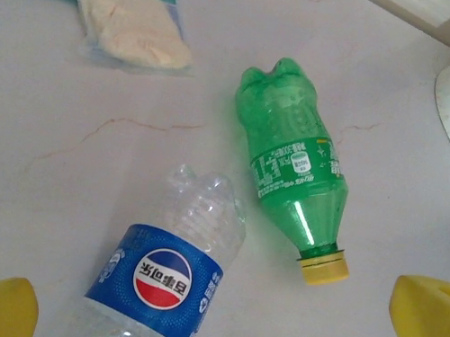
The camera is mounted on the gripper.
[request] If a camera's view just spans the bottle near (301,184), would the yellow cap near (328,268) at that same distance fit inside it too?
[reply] Yes
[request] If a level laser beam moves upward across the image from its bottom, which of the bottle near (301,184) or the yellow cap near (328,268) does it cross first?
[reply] The yellow cap
